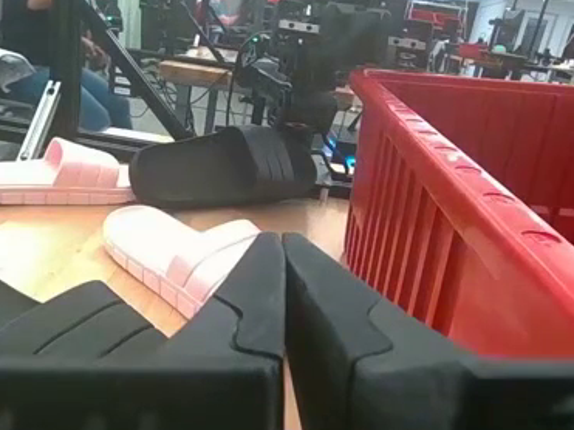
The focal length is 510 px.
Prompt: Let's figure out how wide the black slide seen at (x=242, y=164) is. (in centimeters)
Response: I'd put it at 9.7cm.

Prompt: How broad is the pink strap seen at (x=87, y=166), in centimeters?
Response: 5.1cm, roughly.

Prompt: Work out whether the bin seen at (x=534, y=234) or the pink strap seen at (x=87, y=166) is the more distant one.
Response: The pink strap is further.

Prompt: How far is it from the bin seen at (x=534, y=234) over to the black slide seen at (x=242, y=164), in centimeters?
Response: Estimated: 52.1cm.

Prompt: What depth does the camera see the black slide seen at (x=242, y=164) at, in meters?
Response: 0.650m, roughly.

